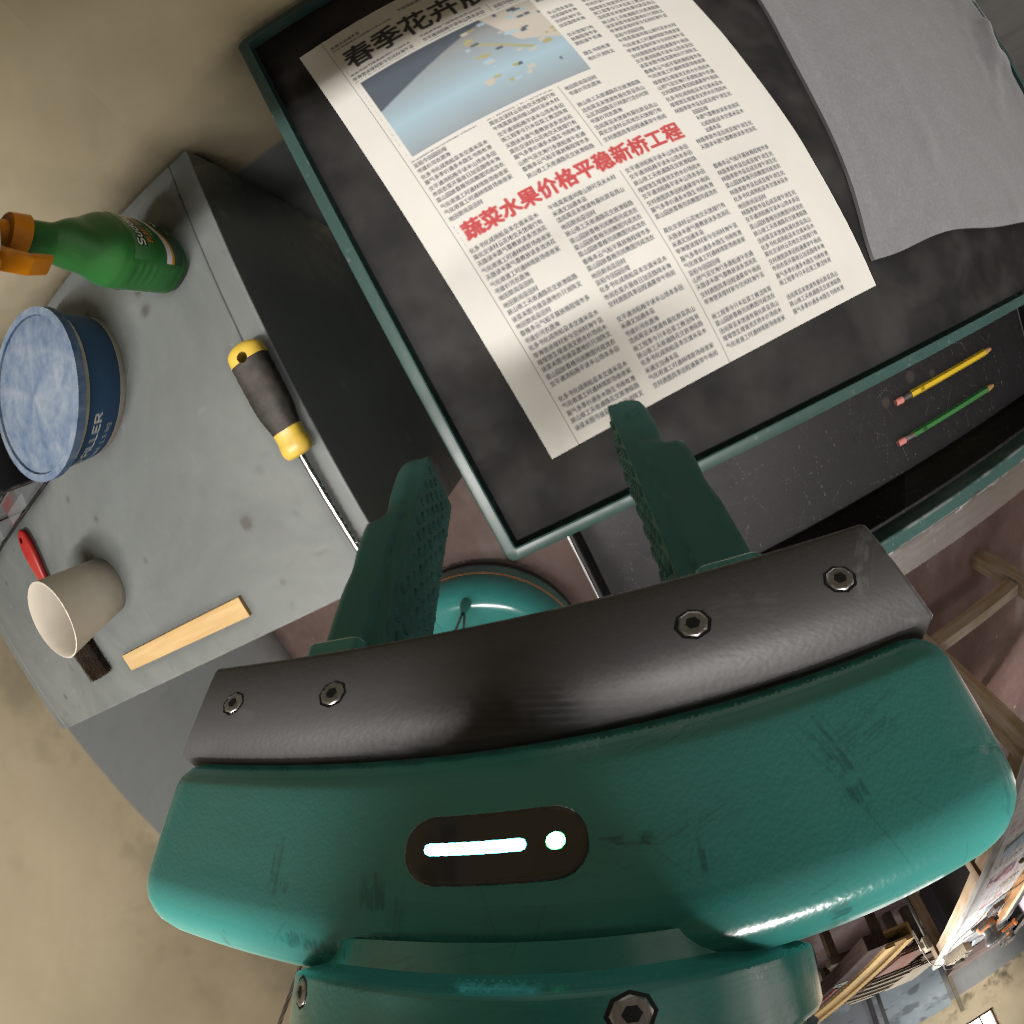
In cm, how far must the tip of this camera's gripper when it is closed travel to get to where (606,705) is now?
10.6

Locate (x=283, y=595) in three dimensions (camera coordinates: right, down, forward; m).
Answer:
(-0.211, 0.077, 0.425)

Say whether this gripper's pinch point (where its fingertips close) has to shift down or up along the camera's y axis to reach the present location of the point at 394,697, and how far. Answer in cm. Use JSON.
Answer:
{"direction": "down", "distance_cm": 4.1}

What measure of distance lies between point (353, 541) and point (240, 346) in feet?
0.598

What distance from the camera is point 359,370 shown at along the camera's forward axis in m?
0.530

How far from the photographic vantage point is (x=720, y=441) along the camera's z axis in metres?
0.305

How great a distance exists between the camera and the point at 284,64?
238 mm

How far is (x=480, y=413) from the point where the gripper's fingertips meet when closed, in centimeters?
16.6

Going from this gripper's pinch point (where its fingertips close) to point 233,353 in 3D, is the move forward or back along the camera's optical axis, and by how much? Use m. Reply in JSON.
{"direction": "forward", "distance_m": 0.181}

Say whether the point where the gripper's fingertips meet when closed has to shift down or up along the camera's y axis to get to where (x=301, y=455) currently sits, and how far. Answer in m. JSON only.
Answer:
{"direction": "up", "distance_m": 0.028}

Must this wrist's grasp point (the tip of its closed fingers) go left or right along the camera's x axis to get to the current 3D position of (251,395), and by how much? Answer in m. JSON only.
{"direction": "left", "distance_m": 0.205}

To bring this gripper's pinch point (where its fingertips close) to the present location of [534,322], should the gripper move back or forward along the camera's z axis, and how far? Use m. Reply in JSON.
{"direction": "forward", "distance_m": 0.139}

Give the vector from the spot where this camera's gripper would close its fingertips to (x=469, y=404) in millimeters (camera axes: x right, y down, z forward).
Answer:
(-31, -51, 157)

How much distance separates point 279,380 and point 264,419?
0.107 ft

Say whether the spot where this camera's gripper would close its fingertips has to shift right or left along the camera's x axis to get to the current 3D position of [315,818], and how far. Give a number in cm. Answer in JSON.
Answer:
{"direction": "left", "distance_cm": 2.8}

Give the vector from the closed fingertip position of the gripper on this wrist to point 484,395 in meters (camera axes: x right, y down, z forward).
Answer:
(-0.021, -0.056, 0.154)

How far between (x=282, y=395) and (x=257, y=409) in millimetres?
23

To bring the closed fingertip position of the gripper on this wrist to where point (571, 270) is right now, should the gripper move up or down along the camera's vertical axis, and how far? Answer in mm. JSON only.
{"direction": "up", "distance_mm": 131}

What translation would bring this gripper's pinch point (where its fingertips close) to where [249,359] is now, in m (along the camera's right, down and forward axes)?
(-0.205, -0.100, 0.183)

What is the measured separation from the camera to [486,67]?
9.42 inches
